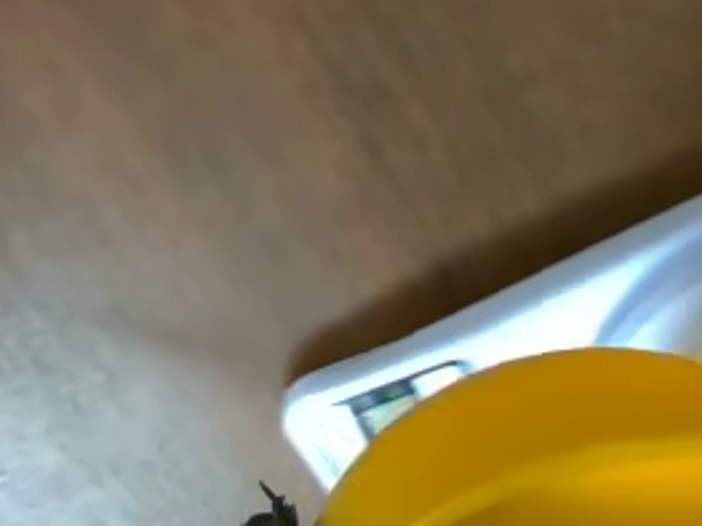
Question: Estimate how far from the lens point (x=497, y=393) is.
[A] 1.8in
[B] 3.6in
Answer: [B]

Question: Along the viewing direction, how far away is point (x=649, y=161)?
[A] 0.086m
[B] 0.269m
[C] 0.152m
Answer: [B]

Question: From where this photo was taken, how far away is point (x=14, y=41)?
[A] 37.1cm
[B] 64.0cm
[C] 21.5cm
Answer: [C]

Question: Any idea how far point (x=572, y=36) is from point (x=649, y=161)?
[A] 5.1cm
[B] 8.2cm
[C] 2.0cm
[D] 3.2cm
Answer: [A]

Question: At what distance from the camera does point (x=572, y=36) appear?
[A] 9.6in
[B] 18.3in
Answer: [A]

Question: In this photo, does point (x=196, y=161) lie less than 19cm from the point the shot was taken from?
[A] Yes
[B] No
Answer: [B]

